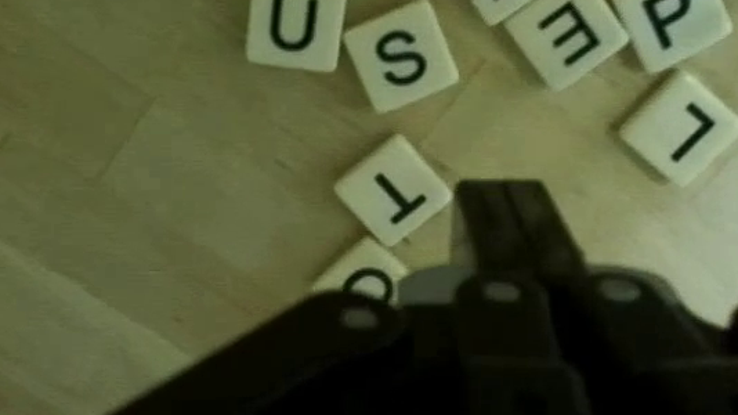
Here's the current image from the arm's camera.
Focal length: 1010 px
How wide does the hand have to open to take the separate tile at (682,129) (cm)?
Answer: 1.9 cm
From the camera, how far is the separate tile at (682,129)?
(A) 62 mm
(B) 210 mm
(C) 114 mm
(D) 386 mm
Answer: B
